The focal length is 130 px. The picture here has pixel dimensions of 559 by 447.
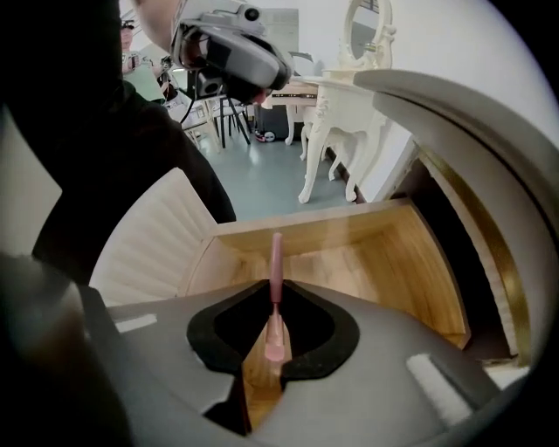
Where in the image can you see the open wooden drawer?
(376,263)

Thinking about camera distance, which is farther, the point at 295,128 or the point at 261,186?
the point at 295,128

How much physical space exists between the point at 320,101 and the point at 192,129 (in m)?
1.536

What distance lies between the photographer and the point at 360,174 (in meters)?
0.805

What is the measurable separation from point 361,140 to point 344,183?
450 millimetres

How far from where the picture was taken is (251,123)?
205.2cm

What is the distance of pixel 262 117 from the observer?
1.486 metres

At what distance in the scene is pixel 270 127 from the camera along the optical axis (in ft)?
5.219

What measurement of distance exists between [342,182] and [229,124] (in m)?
2.083

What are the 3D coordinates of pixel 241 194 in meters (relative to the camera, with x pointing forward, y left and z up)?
(1.111, 0.331, 0.233)

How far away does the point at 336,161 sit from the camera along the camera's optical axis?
1084 mm

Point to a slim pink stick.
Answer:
(277, 257)

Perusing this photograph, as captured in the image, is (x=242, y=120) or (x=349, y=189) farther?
(x=242, y=120)

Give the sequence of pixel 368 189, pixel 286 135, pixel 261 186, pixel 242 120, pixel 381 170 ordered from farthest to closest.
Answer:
pixel 242 120
pixel 286 135
pixel 261 186
pixel 368 189
pixel 381 170

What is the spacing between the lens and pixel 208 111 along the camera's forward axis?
4.212ft

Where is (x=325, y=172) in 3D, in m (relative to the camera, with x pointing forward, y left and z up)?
(1.228, -0.454, 0.483)

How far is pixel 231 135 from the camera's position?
196.0 centimetres

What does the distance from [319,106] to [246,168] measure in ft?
3.359

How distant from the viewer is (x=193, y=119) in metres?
1.409
